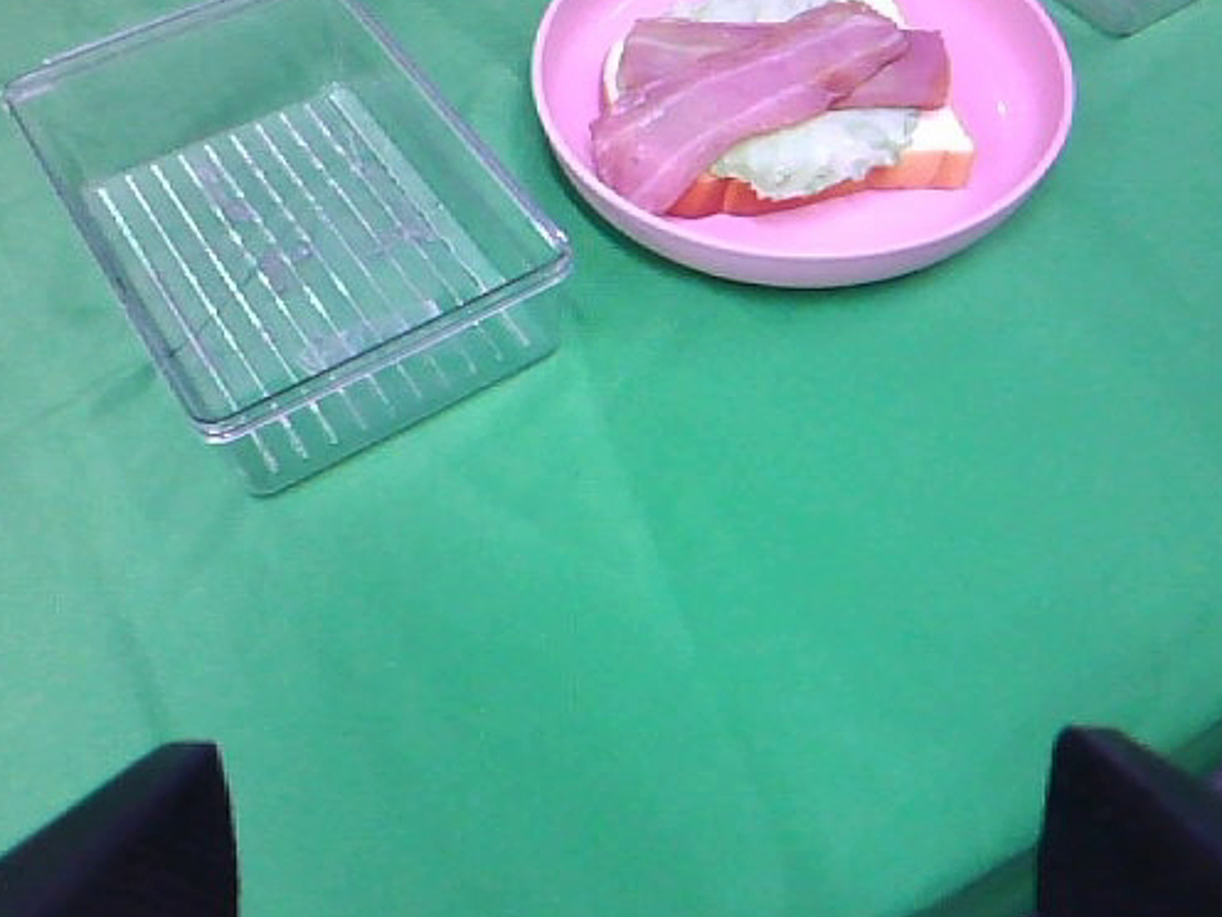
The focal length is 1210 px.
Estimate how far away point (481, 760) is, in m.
0.362
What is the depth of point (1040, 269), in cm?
46.3
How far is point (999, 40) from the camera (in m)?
0.505
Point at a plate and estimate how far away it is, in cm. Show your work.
Pixel: (1013, 87)
Opposite edges: (543, 124), (1068, 124)
Size in the image = 1068 - 543 = 525 px
True size ~ 19.9 cm
Distance = focal length * true size / size in the image = 1210 * 19.9 / 525 = 45.9 cm
